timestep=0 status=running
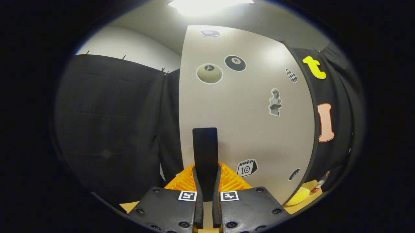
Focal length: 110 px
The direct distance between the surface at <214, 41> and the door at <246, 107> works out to 0.19 meters.
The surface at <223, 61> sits 0.17 meters from the camera.
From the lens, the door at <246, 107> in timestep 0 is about 0.17 meters away.
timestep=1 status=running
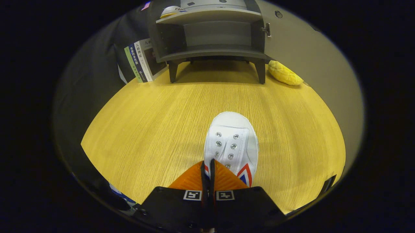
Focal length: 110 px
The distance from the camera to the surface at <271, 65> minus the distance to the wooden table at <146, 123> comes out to 0.06 meters.
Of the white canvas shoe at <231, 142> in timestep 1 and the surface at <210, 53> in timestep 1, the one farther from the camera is the surface at <210, 53> in timestep 1.
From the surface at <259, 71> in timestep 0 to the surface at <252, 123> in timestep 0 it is 0.13 meters.
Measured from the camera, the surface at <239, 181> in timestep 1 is 0.09 meters away.
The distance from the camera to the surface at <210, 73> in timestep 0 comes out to 0.17 meters.
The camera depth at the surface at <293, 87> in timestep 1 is 0.28 meters.
